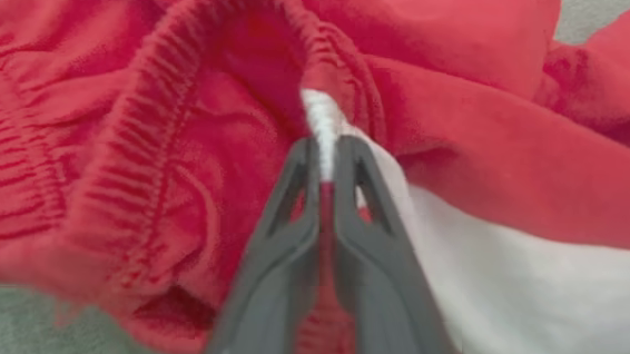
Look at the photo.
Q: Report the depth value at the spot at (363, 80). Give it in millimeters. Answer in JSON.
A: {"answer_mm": 117}
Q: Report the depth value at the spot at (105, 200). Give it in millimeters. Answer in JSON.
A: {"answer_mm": 99}
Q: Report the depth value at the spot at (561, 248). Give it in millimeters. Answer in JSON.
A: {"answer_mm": 124}
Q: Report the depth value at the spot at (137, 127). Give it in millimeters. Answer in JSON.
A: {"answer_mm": 104}
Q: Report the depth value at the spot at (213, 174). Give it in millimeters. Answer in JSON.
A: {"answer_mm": 115}
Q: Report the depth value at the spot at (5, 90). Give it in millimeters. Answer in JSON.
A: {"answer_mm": 112}
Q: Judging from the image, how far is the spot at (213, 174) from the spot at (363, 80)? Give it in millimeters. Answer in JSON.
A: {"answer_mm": 38}
